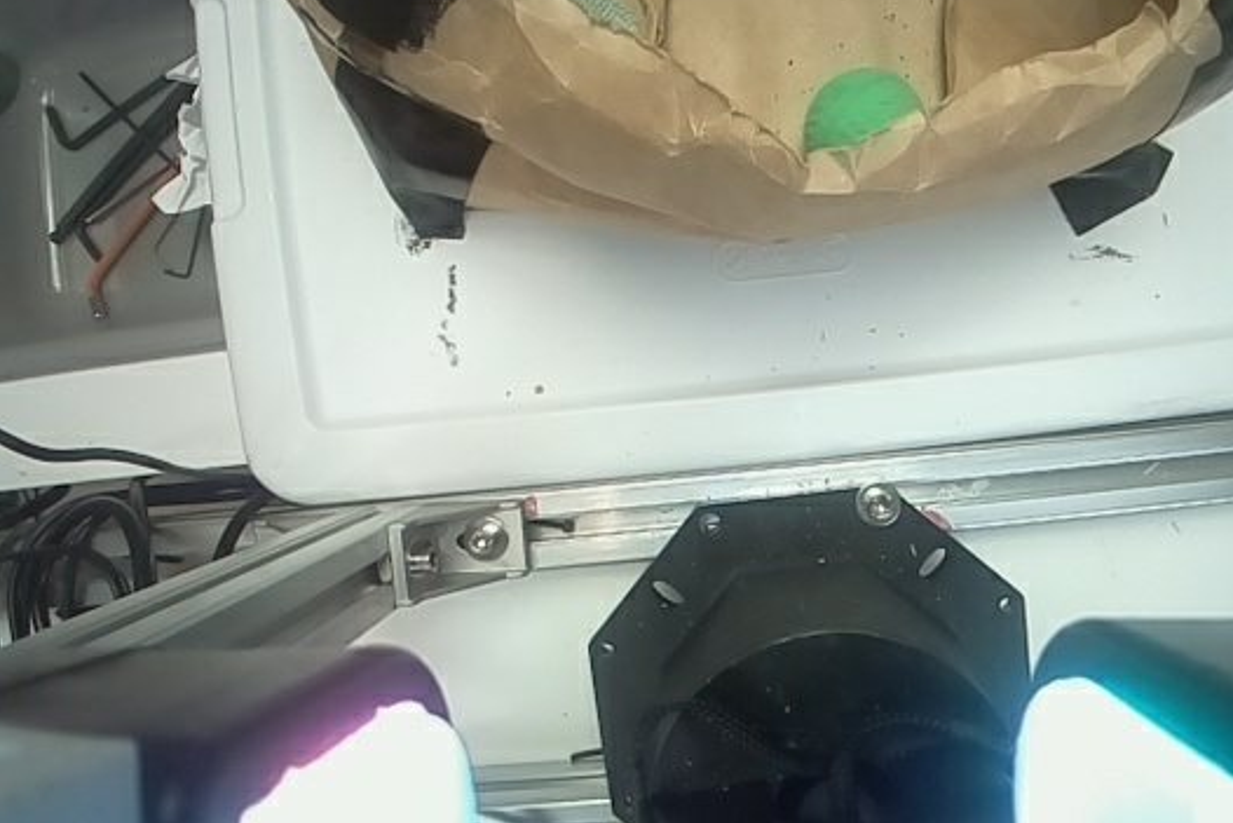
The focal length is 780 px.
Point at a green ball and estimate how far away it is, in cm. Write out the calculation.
Location: (859, 101)
Edge pixels: (804, 132), (905, 81)
Apparent size = √((905 - 804)² + (132 - 81)²) = 113 px
True size ≈ 4.1 cm
Depth = focal length × true size / apparent size = 780 × 4.1 / 113 = 28.3 cm
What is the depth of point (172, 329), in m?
0.31
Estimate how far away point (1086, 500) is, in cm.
27.8
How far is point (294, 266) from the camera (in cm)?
27.2
